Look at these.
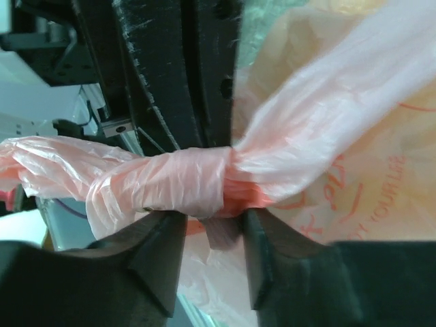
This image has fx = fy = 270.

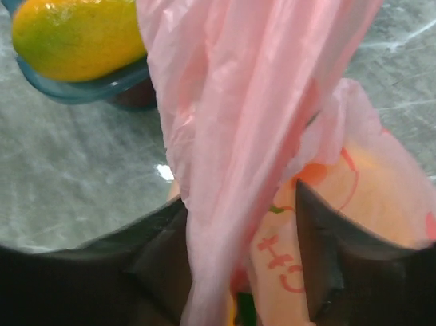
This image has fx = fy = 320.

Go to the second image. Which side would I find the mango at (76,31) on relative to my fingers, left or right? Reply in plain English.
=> Looks like left.
